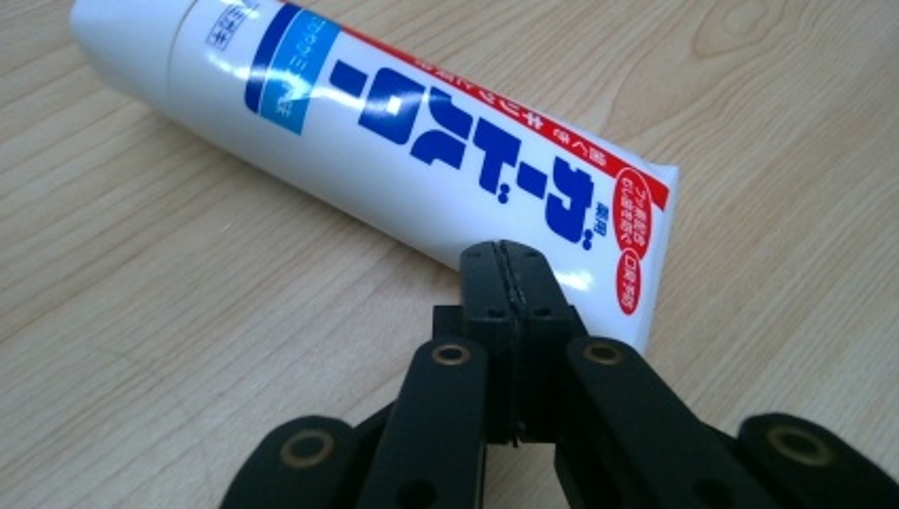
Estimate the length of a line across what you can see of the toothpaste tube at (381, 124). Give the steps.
Physical size ~ 4.0 cm
Opposite edges: (345, 209), (410, 57)
Size in pixels = sqrt((410 - 345)**2 + (209 - 57)**2) = 165 px
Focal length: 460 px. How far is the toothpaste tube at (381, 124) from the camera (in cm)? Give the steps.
Distance from the camera = focal length * physical size / size in pixels = 460 * 4.0 / 165 = 11.2 cm
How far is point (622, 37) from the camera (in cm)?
16.3
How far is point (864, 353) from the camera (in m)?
0.13
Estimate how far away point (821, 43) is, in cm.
17.1
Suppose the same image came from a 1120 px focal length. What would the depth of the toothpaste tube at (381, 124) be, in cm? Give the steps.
Distance from the camera = focal length * physical size / size in pixels = 1120 * 4.0 / 165 = 27.2 cm
